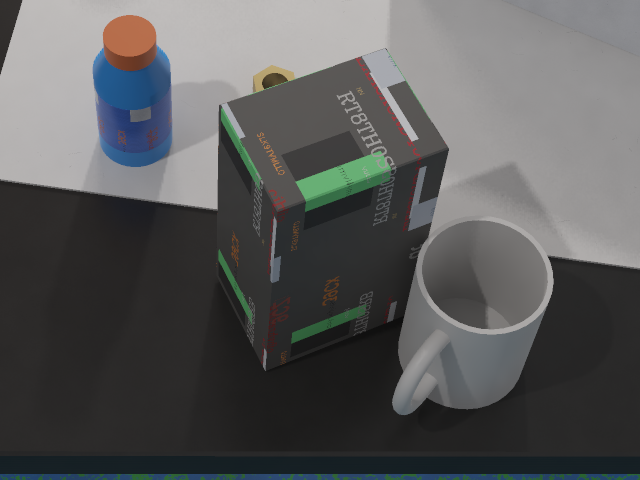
Query: Work out which of the bottle @ (133,93) and the box @ (324,204) is closer to the camera.
Result: box
Query: what depth is the spot at pixel (161,57) at
Answer in centimetres. Digits only.
Result: 87.8
Query: distance from camera to the mug @ (477,293)? Answer in centimetres. Digits only.
Result: 88.7
Query: Does the spot at pixel (416,123) fall at a range of less than 100cm from the camera? Yes or no?
Result: yes
Query: Guess how far the spot at pixel (453,278) is from the lens. Answer in centimetres. Digits only.
Result: 87.3
Query: Is it more than 120cm from the camera to the spot at pixel (443,205)? Yes or no?
Result: no
Query: Depth reading at the spot at pixel (33,144)? Answer in centimetres. Digits only.
Result: 93.5
Query: Quick one: depth of the spot at pixel (237,215)? Answer in centimetres. Digits only.
Result: 79.6
